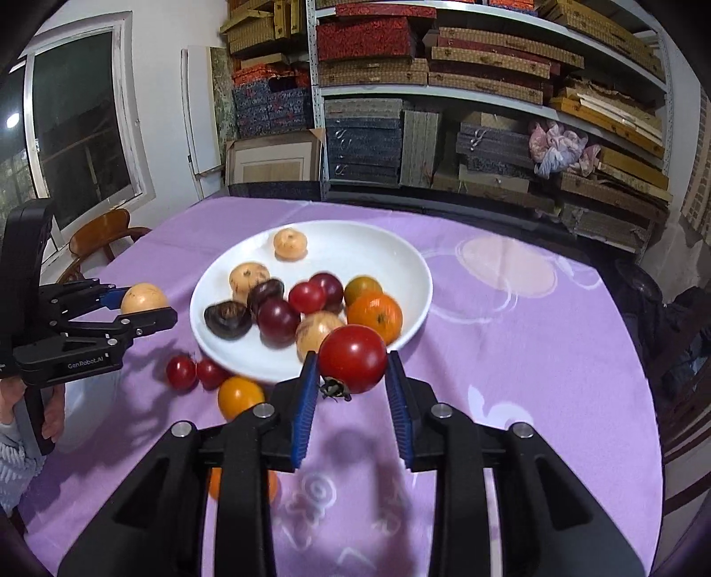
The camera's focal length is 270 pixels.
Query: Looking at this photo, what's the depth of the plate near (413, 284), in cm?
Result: roughly 28.2 cm
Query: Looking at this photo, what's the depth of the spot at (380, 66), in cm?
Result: roughly 91.2 cm
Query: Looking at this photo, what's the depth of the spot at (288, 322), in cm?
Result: roughly 23.3 cm
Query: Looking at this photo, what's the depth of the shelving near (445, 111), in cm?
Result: roughly 107.4 cm
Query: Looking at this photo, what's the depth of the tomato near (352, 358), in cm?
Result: roughly 10.8 cm
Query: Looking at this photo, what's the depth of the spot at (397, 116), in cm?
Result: roughly 109.3 cm
